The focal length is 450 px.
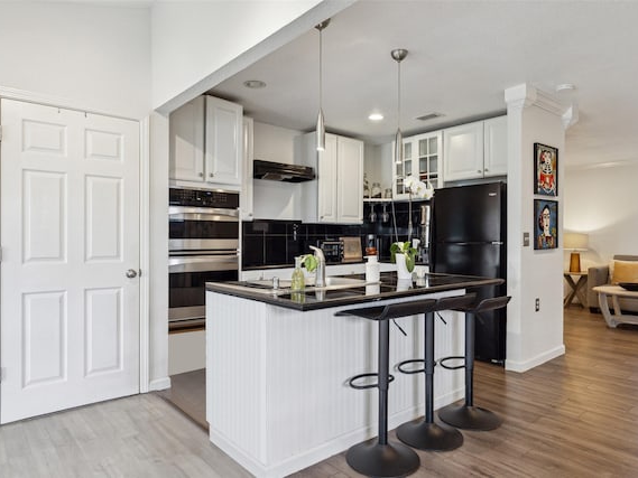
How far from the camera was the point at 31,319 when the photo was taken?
2.90m

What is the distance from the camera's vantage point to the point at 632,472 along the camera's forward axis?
2.21 meters

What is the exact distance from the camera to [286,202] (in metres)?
5.16

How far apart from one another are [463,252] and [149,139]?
293cm

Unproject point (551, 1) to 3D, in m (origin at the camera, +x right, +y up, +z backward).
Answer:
(1.26, 1.29, -2.40)

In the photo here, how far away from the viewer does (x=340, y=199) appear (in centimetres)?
523

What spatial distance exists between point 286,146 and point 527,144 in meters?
2.55

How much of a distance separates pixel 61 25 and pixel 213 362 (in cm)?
245

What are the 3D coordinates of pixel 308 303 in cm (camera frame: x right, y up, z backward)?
(-4, -29, -197)

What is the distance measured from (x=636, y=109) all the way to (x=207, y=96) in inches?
165

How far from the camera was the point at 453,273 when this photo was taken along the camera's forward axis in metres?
4.36

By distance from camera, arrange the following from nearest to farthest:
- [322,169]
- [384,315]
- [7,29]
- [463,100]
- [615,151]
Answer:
[384,315], [7,29], [463,100], [322,169], [615,151]

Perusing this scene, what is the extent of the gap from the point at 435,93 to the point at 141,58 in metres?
2.42

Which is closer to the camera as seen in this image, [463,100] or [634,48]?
[634,48]

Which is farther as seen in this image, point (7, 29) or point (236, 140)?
point (236, 140)

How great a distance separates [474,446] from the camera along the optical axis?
8.17 feet

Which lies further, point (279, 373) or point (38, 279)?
point (38, 279)

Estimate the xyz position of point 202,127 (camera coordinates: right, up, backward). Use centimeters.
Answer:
(-102, 98, -392)

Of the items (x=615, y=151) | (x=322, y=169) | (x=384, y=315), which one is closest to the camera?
(x=384, y=315)

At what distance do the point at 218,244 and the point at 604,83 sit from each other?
3.54m

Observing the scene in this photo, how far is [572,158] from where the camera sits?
279 inches

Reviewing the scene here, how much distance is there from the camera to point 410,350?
9.39 feet

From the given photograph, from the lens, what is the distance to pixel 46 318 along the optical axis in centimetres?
295
